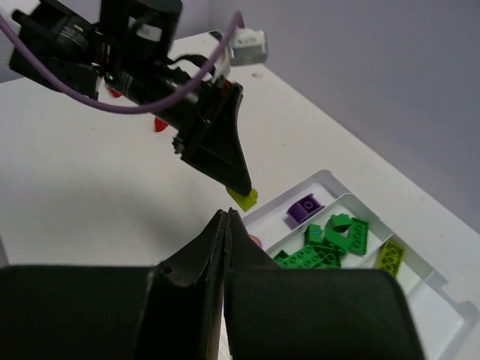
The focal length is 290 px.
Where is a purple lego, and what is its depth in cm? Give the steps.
Position in the image: (304, 209)
Opposite edges: (290, 218), (316, 200)
Size in the image = sqrt((316 - 290)^2 + (218 - 200)^2) = 32 px
True size: about 5.5 cm
Depth = focal length * true size / size in the image = 290 * 5.5 / 32 = 49.8 cm
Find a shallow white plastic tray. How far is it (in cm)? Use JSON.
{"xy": [445, 322], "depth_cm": 44.4}
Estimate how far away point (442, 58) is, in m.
0.49
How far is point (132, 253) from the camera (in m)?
0.46
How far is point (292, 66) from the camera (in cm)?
75.8
